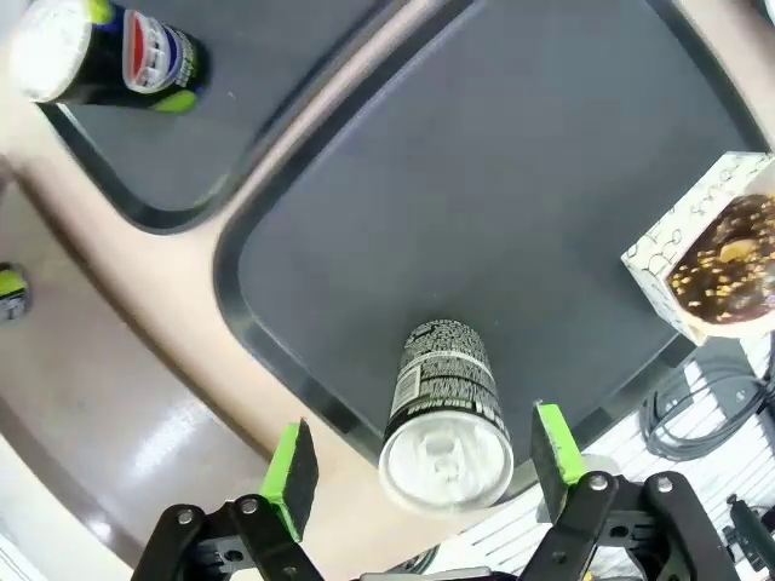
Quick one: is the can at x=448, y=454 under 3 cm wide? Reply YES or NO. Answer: NO
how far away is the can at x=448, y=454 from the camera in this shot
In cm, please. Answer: Its depth is about 15.5 cm.
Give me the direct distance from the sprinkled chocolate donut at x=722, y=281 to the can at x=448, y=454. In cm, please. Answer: Close to 15.5 cm.
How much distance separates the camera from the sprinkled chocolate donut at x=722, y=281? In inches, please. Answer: It's about 6.6 in away.
